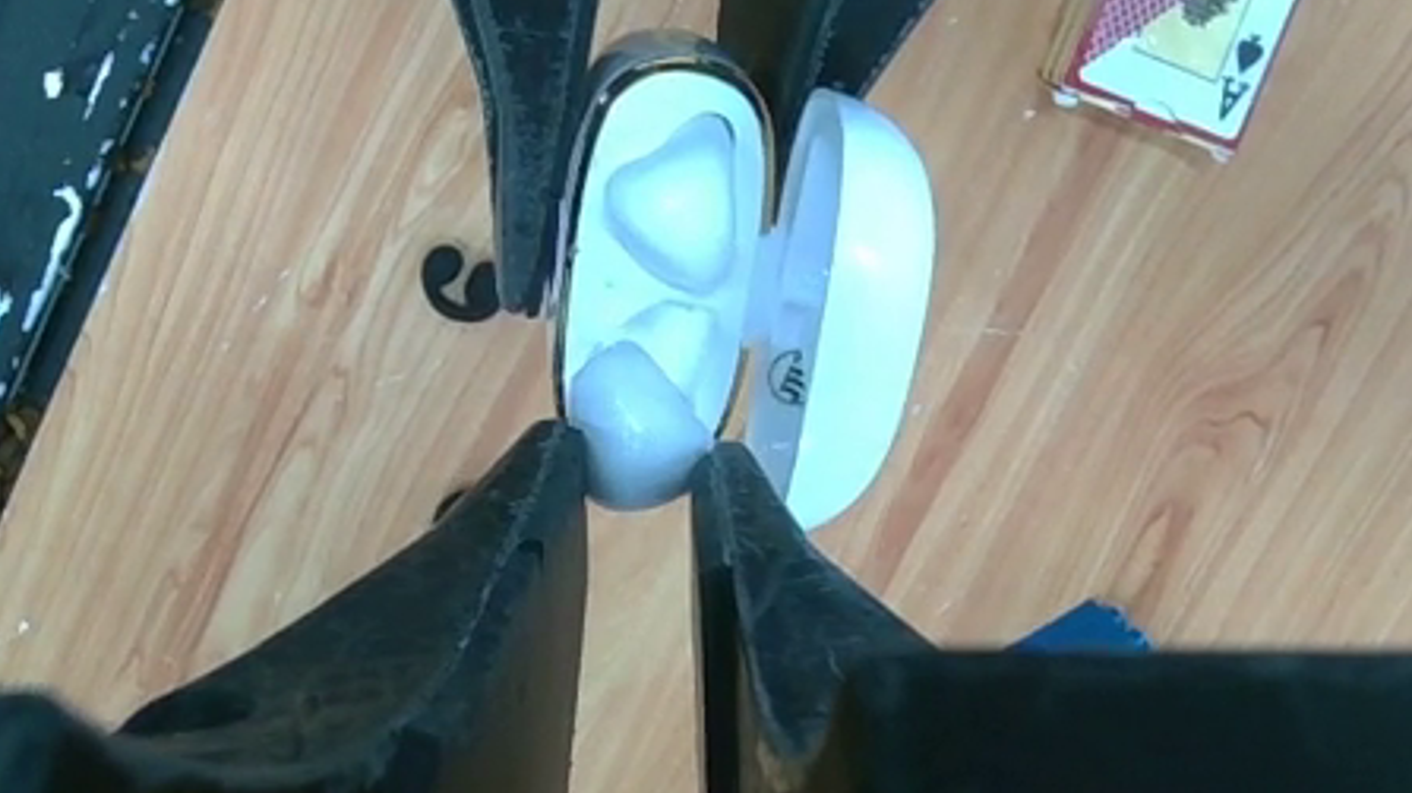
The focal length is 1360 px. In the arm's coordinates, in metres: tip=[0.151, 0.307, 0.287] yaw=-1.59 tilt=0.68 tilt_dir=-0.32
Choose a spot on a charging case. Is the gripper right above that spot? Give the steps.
Charging case: pixel (747, 311)
Where the gripper would land: (636, 459)
Error right in the image ~ 0.015 m
Error up in the image ~ 0.013 m
Image right, in the arm's axes = (cos(yaw), sin(yaw)) = (cos(-1.59), sin(-1.59)) = (-0.019, -1.000)
Image up, in the arm's axes = (-sin(yaw), cos(yaw)) = (1.000, -0.019)
Move = error right * image right + error up * image up = 0.015 * (-0.019, -1.000) + 0.013 * (1.000, -0.019) = (0.013, -0.015) m
New position = tip + move = (0.151, 0.307) + (0.013, -0.015) = (0.164, 0.292) m
Distance to move = sqrt(0.013**2 + (-0.015)**2) = 0.01985 m
Lined up (within 0.02 m)? 0.01985 < 0.02, so yes
